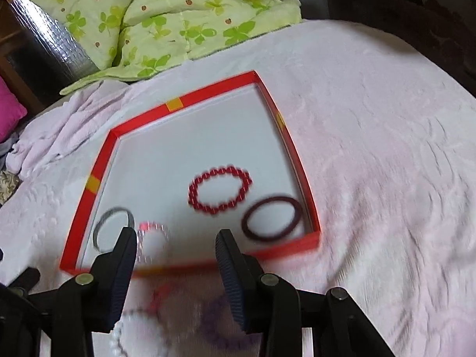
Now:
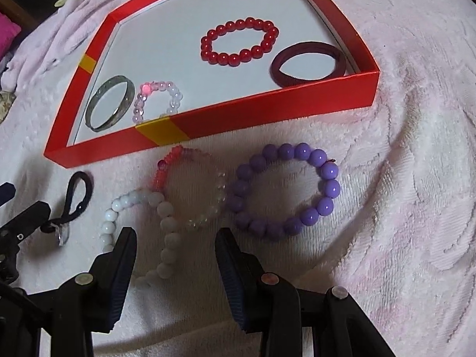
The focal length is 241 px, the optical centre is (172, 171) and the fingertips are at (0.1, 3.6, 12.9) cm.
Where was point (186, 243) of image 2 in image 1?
[172, 351]
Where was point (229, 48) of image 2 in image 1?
[211, 197]
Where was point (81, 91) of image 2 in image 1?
[88, 212]
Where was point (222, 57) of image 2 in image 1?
[205, 207]
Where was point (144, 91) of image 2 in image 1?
[143, 228]
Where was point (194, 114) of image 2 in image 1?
[181, 267]
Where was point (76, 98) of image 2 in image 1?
[83, 219]
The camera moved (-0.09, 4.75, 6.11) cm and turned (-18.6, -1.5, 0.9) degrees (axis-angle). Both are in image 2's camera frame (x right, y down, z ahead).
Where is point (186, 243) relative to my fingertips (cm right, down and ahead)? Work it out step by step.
Same point in image 1: (172, 351)
Lens distortion: too large to triangulate
Depth by eye ≈ 13.4 cm
Right of the camera = (x − centre x) × depth / focal length = (186 − 172) × 13.4 / 241 = 0.8 cm
Down from the camera = (y − centre y) × depth / focal length = (243 − 171) × 13.4 / 241 = 4.0 cm
From the fingertips = (right, down, depth) − fingertips = (0.8, 4.0, 13.4) − (0.1, 3.6, 12.9) = (0.7, 0.4, 0.5) cm
Between the fingers? yes
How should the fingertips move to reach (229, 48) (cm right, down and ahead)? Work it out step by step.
Same point in image 1: (211, 197)
Lens distortion: too large to triangulate
Depth by eye ≈ 17.5 cm
Right of the camera ≈ 4.6 cm
Down from the camera ≈ -10.1 cm
From the fingertips = (right, down, depth) − fingertips = (4.6, -10.1, 17.5) − (0.1, 3.6, 12.9) = (4.5, -13.7, 4.6) cm
Between the fingers? no
